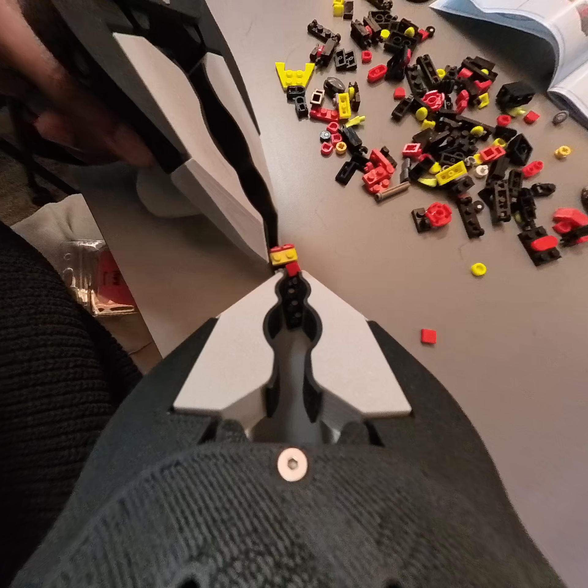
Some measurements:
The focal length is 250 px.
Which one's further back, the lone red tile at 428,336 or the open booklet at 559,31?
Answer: The open booklet is more distant.
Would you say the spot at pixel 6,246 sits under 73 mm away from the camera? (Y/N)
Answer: N
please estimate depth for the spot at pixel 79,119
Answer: Roughly 107 mm from the viewpoint.
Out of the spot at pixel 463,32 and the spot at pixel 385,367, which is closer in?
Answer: The spot at pixel 385,367 is closer to the camera.
